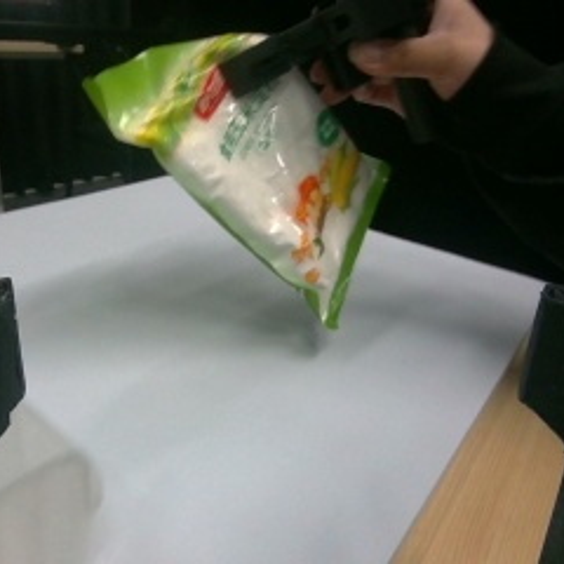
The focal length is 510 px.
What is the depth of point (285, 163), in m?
0.337
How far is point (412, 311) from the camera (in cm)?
43.9
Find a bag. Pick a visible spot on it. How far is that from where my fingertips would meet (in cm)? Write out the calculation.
Where the fingertips would meet: at (266, 316), depth ≈ 11.4 cm
Bag: at (278, 177), depth ≈ 33.5 cm
Forward = object depth − fingertip depth = 33.5 − 11.4 = 22.1 cm
Right of the fingertips ≈ 2.6 cm
Down from the fingertips ≈ -7.6 cm
Total distance = √(forward² + right² + down²) = √(22.1² + 2.6² + (-7.6)²) = 23.5 cm
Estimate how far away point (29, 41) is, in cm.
125.6
